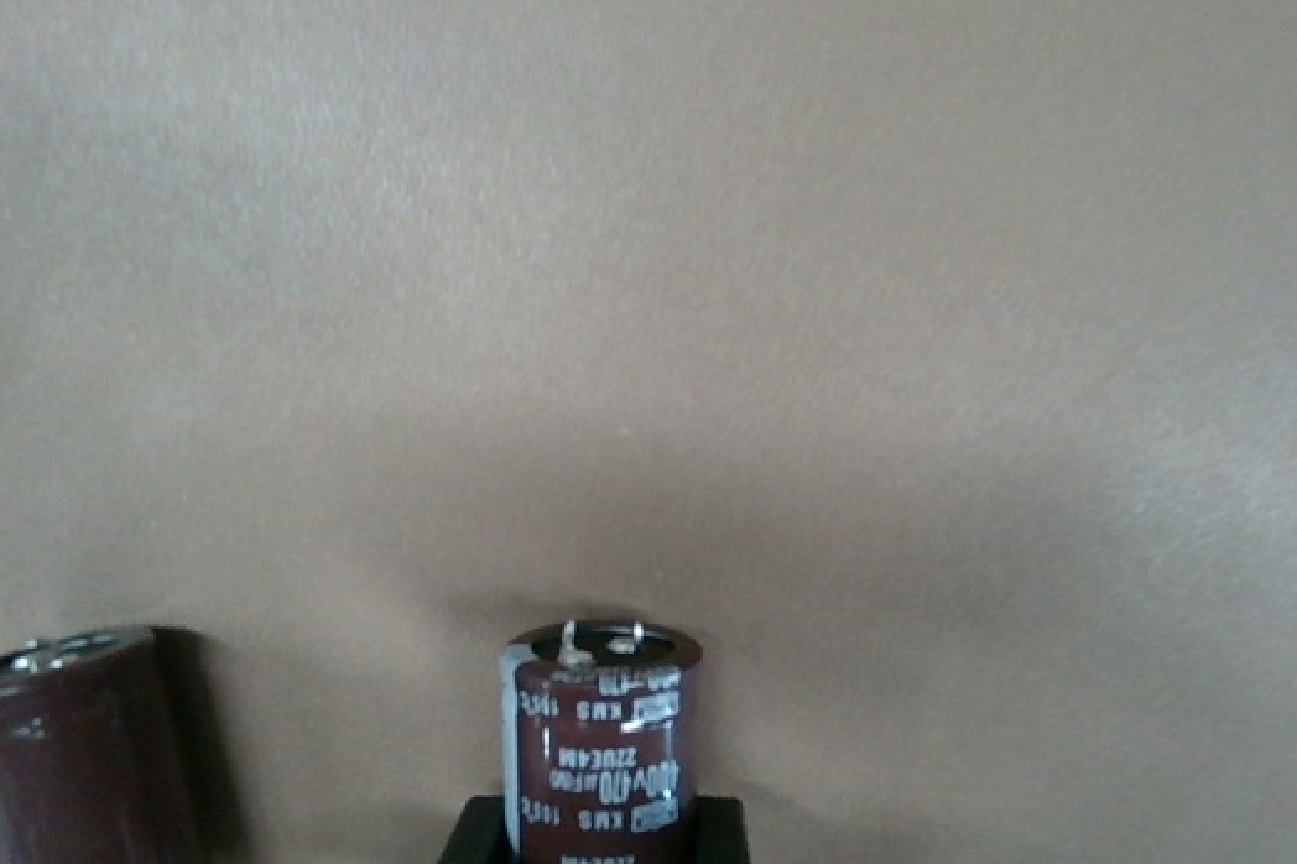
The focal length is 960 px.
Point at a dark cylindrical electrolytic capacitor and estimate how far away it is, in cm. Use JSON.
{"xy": [600, 788], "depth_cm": 13.3}
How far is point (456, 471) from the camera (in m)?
0.155
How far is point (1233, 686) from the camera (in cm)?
16.3
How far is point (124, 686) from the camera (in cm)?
14.6
